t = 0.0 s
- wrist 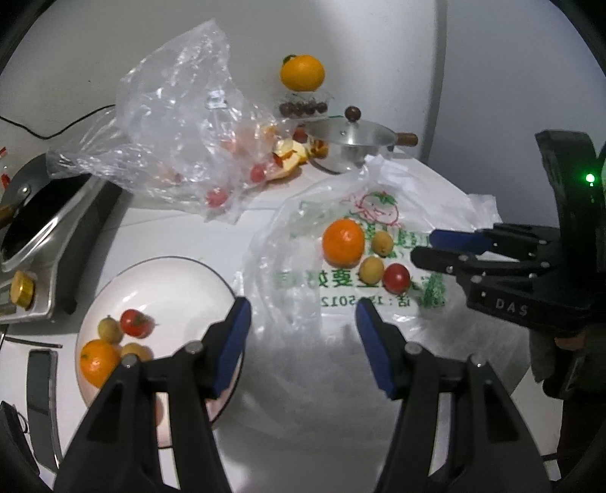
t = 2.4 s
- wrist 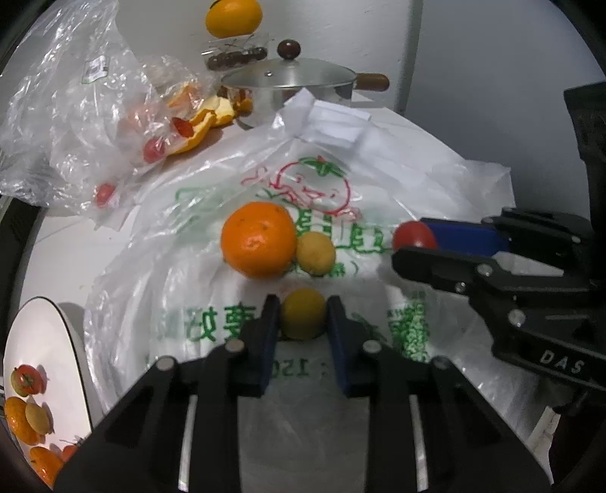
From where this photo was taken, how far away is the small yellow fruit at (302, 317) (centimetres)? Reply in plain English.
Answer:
The z-distance from the camera to the small yellow fruit at (302, 317) is 10.9 centimetres.
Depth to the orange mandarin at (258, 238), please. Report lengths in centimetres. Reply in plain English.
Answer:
The distance between the lens and the orange mandarin at (258, 238) is 11.5 centimetres.
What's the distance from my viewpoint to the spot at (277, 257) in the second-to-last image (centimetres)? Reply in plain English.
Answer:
The z-distance from the camera to the spot at (277, 257) in the second-to-last image is 22.9 centimetres.
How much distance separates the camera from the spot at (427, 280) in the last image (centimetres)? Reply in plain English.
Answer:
The spot at (427, 280) in the last image sits 9.9 centimetres from the camera.
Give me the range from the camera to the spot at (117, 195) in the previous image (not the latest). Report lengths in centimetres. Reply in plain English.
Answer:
The camera's distance to the spot at (117, 195) in the previous image (not the latest) comes out to 34.5 centimetres.
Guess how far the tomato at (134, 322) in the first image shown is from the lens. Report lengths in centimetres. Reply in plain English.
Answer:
The depth at the tomato at (134, 322) in the first image shown is 15.2 centimetres.
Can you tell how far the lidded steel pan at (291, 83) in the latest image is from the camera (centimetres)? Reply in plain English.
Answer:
The lidded steel pan at (291, 83) in the latest image lies at roughly 19.0 centimetres from the camera.
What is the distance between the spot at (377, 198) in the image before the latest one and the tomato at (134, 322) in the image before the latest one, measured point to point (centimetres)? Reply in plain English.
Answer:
The distance separating the spot at (377, 198) in the image before the latest one and the tomato at (134, 322) in the image before the latest one is roughly 28.4 centimetres.
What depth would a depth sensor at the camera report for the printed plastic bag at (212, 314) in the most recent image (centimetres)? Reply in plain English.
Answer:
The printed plastic bag at (212, 314) in the most recent image appears at a camera distance of 12.7 centimetres.
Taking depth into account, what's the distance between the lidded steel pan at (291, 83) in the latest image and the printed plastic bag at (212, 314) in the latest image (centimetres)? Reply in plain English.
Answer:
The lidded steel pan at (291, 83) in the latest image and the printed plastic bag at (212, 314) in the latest image sit about 21.6 centimetres from each other.
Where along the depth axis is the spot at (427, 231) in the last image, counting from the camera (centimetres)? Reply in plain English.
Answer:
From where the picture was taken, the spot at (427, 231) in the last image is about 11.3 centimetres away.
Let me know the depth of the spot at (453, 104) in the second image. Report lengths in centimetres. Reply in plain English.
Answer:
Along the camera's viewing axis, the spot at (453, 104) in the second image is 31.3 centimetres out.
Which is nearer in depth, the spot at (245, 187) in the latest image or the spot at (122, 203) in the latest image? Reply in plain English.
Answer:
Between the spot at (122, 203) in the latest image and the spot at (245, 187) in the latest image, the nearer to the camera turns out to be the spot at (245, 187) in the latest image.
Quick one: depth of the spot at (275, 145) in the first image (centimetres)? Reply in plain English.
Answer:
From where the picture was taken, the spot at (275, 145) in the first image is about 39.6 centimetres away.
